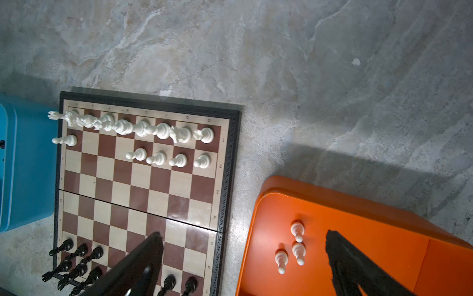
[request] Would the white pawn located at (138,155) survive a crop that discards everything to the left of the gripper?
[reply] No
[request] In the camera image, does the white pawn fail to be on the gripper's left?
[reply] No
